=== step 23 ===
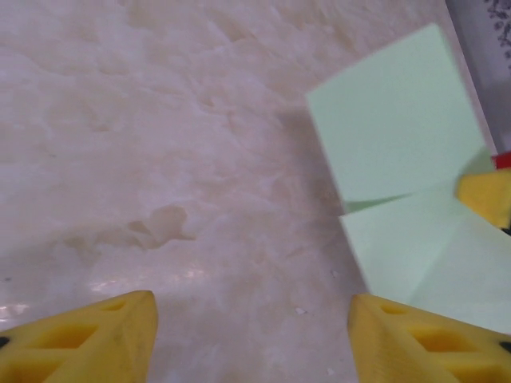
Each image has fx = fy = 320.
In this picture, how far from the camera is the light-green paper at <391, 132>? about 213 mm
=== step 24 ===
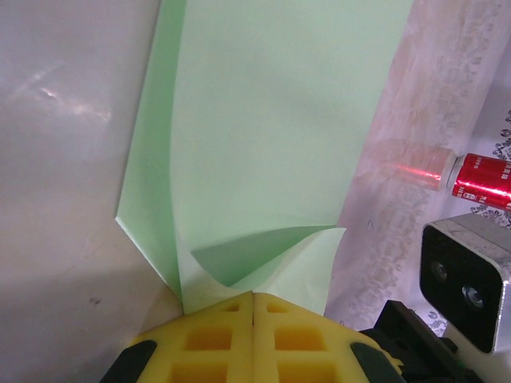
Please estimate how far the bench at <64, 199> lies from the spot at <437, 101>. about 250 mm
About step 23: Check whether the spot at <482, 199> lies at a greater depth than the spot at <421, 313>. yes
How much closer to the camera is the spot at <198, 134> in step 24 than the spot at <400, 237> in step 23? 156 mm
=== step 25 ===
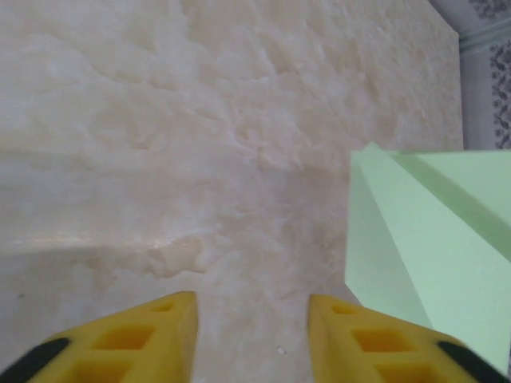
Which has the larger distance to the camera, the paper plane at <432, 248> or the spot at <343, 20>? the spot at <343, 20>
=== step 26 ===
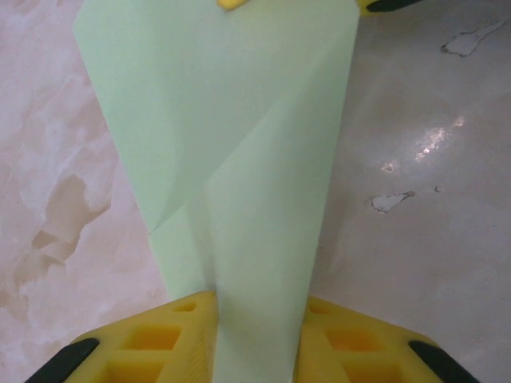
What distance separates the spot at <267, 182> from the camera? about 102 mm
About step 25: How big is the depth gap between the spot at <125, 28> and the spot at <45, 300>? about 36 mm
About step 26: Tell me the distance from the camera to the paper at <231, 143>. about 108 mm
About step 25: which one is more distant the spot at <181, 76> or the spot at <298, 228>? the spot at <298, 228>
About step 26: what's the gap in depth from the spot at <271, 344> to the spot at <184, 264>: about 24 mm
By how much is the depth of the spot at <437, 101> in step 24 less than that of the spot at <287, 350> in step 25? 48 mm
